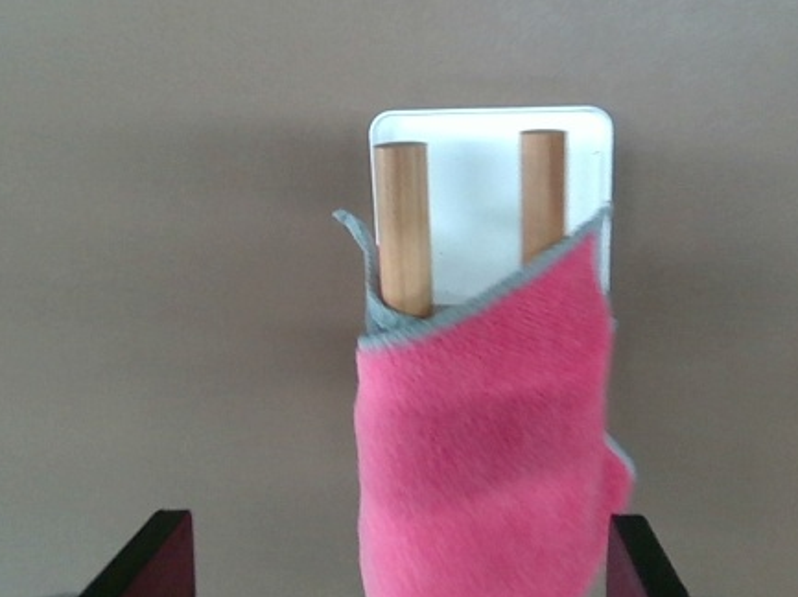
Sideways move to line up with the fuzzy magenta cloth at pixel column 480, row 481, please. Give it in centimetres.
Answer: right by 2
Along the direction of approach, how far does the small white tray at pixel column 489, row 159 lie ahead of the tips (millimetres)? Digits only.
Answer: 163
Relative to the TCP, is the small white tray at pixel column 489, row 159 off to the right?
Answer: Yes.
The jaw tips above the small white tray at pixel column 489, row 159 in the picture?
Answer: No.
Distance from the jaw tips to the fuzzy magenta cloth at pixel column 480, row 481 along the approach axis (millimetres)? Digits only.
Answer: 59
